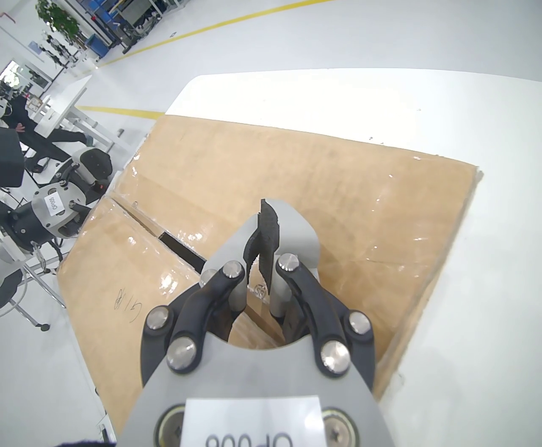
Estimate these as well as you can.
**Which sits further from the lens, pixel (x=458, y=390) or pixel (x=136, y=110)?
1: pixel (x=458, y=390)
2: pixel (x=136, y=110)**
2

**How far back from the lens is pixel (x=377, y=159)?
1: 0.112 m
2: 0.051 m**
1

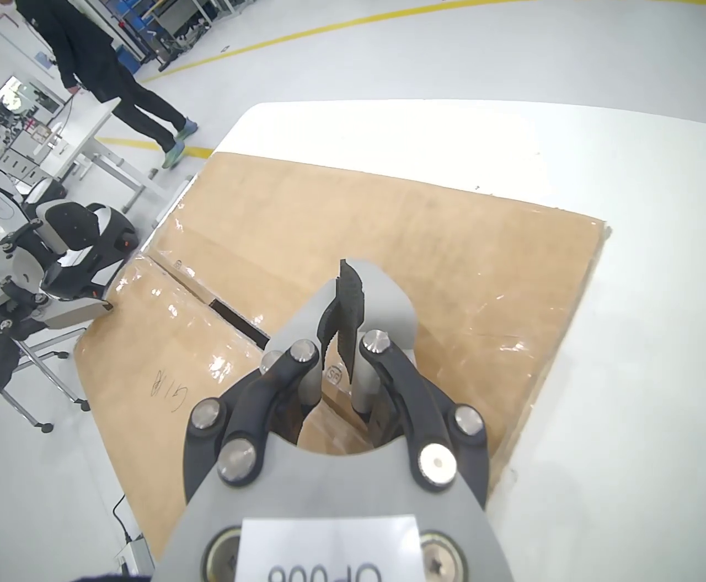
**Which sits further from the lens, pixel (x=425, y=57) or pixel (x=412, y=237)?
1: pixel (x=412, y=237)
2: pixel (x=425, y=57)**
2

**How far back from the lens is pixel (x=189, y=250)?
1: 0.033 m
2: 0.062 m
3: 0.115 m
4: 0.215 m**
4

